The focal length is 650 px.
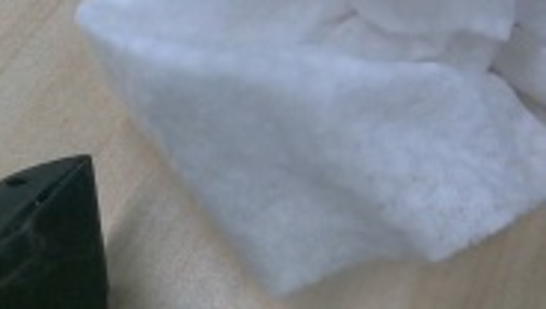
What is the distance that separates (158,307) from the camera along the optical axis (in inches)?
3.95

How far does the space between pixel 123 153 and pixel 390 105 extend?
49 millimetres

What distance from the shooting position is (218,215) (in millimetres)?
95

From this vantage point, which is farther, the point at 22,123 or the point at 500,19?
the point at 22,123

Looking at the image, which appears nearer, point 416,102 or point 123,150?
point 416,102

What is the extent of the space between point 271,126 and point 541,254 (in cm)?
4.9

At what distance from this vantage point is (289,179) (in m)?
0.091

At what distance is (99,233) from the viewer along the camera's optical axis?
0.284 ft

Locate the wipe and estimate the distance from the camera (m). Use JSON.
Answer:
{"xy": [399, 114], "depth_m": 0.088}

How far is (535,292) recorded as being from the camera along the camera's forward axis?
97 millimetres

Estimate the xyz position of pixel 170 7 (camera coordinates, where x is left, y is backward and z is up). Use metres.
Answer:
(0.015, -0.094, 0.021)

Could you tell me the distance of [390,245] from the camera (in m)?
0.092

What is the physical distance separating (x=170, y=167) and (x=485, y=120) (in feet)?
0.171

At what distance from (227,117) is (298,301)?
1.19 inches

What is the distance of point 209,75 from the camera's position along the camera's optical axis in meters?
0.088

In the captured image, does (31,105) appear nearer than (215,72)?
No

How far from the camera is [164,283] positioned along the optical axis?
0.102 m

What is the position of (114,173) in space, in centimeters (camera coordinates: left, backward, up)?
(2.6, -11.1, -0.3)
